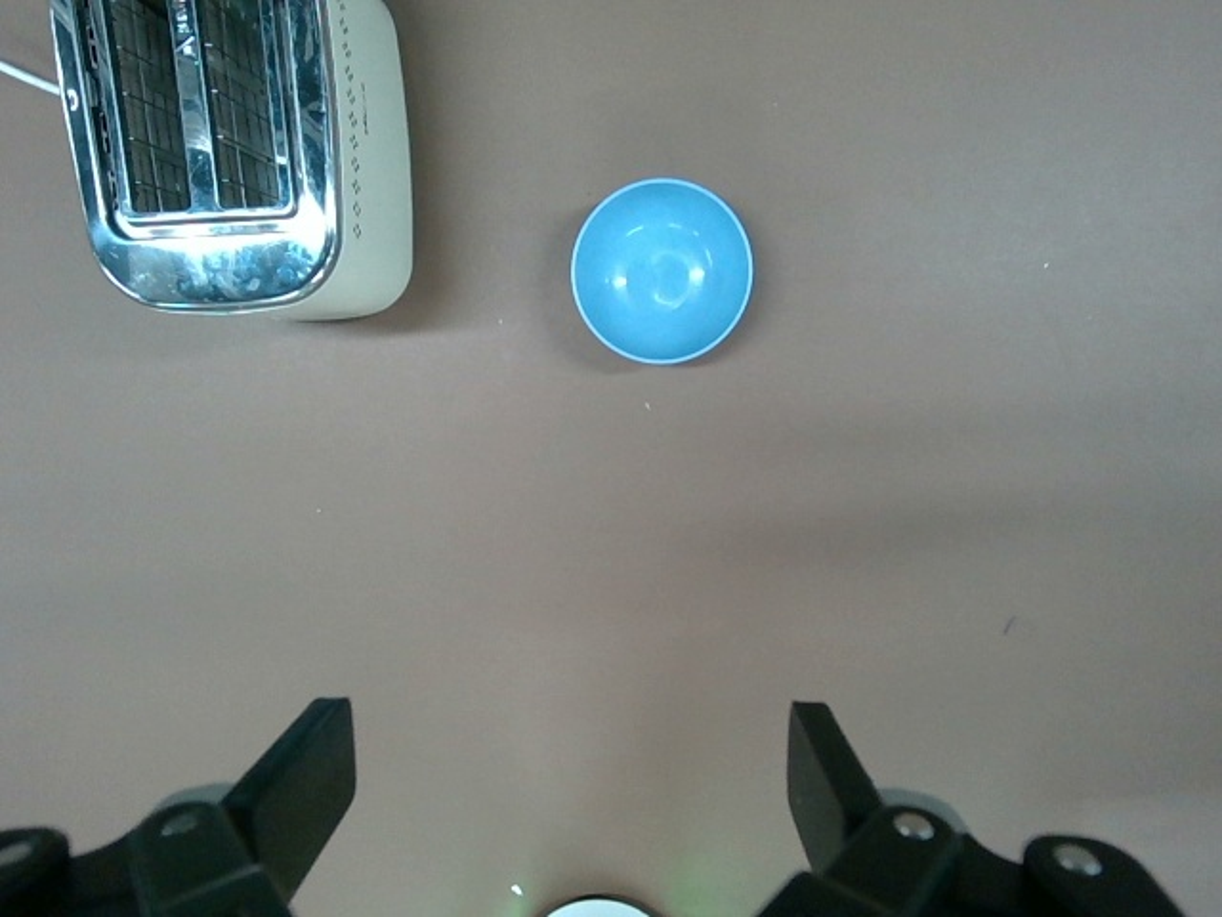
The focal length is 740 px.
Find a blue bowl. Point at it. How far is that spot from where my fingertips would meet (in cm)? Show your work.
Where the fingertips would meet: pixel (570, 746), depth ≈ 16.4 cm
Blue bowl: pixel (663, 268), depth ≈ 58.6 cm
Forward = object depth - fingertip depth = 58.6 - 16.4 = 42.2 cm
Right of the fingertips ≈ 4.7 cm
Down from the fingertips ≈ -21.9 cm
Distance = √(forward² + right² + down²) = √(42.2² + 4.7² + (-21.9)²) = 47.8 cm
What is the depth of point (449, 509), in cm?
63.3
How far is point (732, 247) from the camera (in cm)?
57.0
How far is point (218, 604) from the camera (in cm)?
64.8
